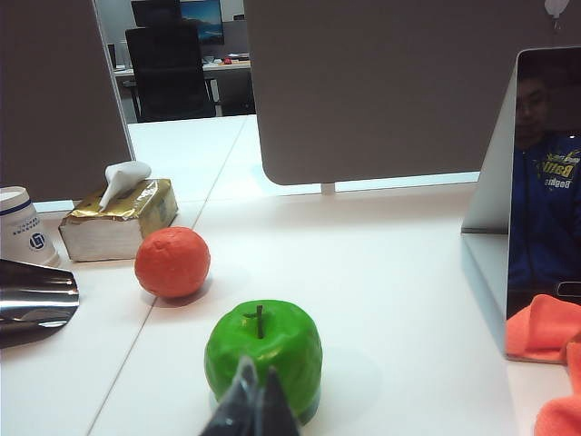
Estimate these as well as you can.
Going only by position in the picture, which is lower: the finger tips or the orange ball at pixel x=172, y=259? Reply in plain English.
In the picture, the finger tips appear lower than the orange ball at pixel x=172, y=259.
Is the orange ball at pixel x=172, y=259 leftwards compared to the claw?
yes
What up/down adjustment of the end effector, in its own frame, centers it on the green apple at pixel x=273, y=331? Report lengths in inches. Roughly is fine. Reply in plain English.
In the gripper's own frame, the vertical correction needed to align with the green apple at pixel x=273, y=331 is 4 inches down.
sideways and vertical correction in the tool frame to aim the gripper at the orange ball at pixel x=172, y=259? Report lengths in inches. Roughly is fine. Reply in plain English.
To line the gripper up with the orange ball at pixel x=172, y=259 in its own frame, it should move 4 inches to the left and 6 inches down.
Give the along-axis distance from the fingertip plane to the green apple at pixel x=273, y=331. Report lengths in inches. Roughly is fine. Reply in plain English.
Depth-wise, along the approach, the green apple at pixel x=273, y=331 lies in front of the fingers by 5 inches.
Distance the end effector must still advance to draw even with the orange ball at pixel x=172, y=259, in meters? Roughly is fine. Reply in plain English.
For the fingertips to be even with the orange ball at pixel x=172, y=259, the arm must advance 0.26 meters.
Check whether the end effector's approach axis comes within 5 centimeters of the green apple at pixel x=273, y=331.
no
